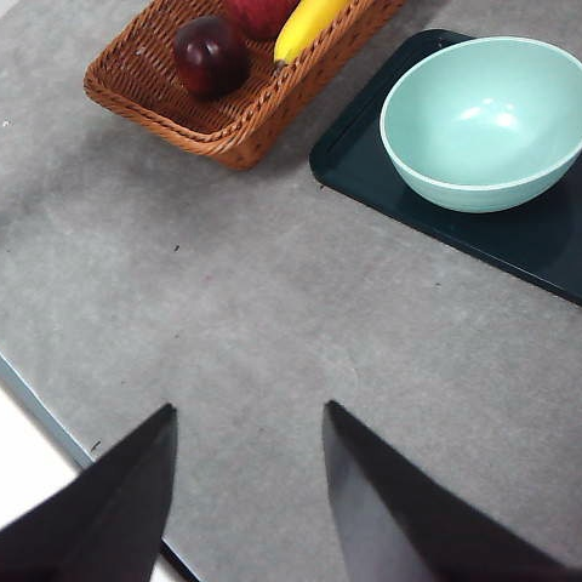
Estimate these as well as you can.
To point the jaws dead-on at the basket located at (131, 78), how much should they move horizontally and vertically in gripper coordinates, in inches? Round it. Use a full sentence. To center the basket located at (131, 78) on the tool axis, the gripper moves 4 in left and 3 in up.
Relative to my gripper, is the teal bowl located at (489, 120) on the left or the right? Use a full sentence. Aligning the TCP with the teal bowl located at (489, 120) requires a shift to the right.
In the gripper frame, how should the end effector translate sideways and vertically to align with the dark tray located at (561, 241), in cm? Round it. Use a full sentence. To line the gripper up with the dark tray located at (561, 241) in its own frame, it should move 19 cm right and 2 cm down.
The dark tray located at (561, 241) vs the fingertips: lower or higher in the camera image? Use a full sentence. In the camera image, the dark tray located at (561, 241) appears higher than the fingertips.
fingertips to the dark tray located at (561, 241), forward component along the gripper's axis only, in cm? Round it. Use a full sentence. Depth-wise, along the approach, the dark tray located at (561, 241) lies in front of the fingers by 21 cm.
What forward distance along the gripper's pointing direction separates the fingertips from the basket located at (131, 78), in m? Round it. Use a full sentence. Only counting the approach direction, the basket located at (131, 78) is forward of the fingertip plane by 0.43 m.
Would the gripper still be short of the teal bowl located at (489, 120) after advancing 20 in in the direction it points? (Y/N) N
